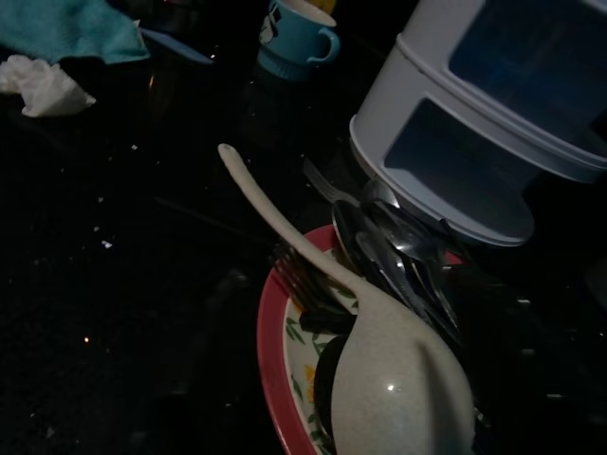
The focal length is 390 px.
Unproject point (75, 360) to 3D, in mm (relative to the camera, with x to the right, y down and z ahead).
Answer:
(-105, 60, 173)

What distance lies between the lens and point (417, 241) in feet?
0.73

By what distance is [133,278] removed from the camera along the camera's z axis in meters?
0.21

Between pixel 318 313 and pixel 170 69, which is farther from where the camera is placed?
pixel 170 69

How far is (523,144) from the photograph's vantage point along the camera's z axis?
1.017 feet

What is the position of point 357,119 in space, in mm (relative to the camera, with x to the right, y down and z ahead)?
(56, -124, 447)

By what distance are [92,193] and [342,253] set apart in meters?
0.16

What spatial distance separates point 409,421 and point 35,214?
0.22 metres

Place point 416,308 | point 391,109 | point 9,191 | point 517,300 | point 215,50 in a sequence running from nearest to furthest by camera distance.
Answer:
point 517,300
point 416,308
point 9,191
point 391,109
point 215,50

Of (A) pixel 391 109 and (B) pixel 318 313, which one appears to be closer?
(B) pixel 318 313

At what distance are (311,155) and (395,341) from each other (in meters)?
0.29

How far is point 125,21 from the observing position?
41.0 cm

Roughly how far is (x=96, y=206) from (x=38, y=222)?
0.03 metres

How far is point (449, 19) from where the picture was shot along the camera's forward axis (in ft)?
1.03

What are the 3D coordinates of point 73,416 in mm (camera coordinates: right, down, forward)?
(-97, 78, 158)

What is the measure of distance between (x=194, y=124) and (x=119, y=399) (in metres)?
0.25

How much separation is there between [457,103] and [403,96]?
0.05 m

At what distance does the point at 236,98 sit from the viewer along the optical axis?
42.1cm

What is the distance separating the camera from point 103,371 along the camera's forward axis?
0.571 ft

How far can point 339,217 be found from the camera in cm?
22.8

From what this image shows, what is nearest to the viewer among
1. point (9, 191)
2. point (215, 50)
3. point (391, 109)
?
point (9, 191)

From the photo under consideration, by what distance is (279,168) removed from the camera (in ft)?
1.17
